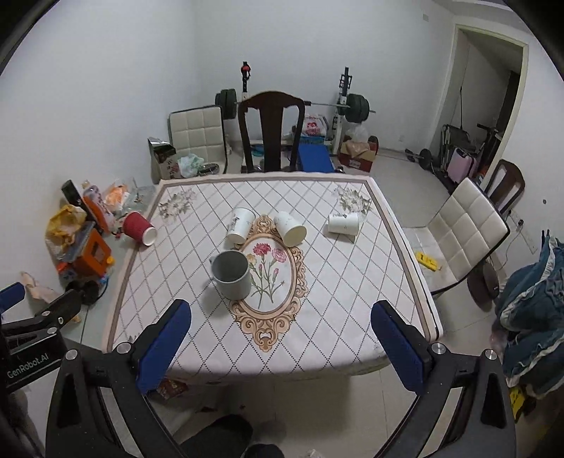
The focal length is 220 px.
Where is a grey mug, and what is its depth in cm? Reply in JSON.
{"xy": [230, 266], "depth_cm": 48.0}
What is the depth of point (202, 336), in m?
0.440
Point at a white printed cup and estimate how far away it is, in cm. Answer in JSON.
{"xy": [292, 233], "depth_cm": 57.7}
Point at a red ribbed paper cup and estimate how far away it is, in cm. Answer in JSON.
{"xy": [136, 226], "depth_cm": 56.0}
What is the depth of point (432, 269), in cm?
90.3
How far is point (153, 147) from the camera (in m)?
1.068
